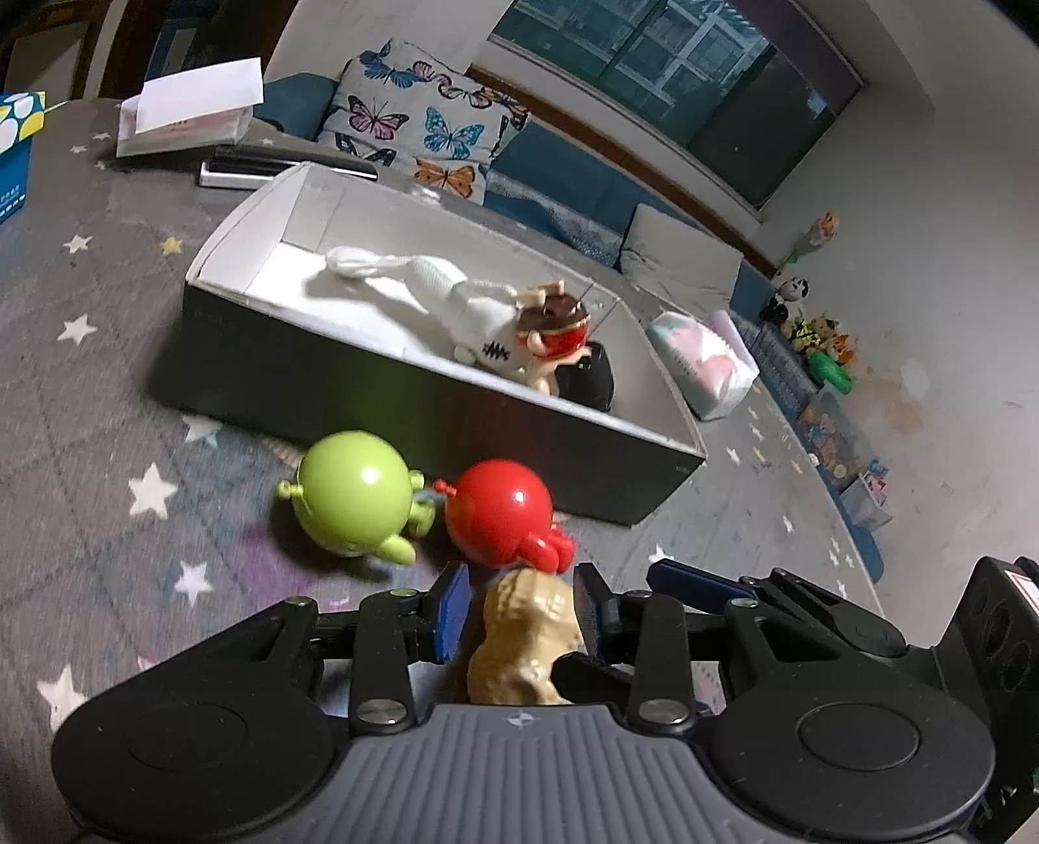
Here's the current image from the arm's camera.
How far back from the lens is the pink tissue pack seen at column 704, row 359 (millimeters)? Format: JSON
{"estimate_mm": 477}
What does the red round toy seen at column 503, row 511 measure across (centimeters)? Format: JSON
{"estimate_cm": 4.6}
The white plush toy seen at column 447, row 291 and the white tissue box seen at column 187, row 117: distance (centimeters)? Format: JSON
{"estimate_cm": 29.7}
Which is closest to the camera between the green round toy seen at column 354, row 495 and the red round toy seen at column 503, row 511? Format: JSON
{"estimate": "green round toy"}
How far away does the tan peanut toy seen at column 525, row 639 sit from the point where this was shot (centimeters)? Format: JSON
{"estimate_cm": 17.6}
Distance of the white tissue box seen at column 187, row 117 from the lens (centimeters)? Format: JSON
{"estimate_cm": 25.3}
